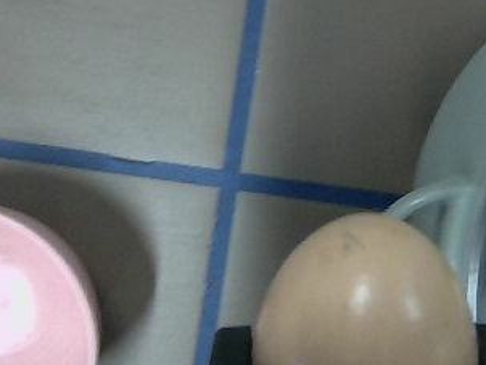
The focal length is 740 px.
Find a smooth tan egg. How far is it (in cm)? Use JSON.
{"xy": [362, 340], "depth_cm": 12.4}
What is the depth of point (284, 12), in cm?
38.2
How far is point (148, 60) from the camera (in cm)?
38.5
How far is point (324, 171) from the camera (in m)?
0.390
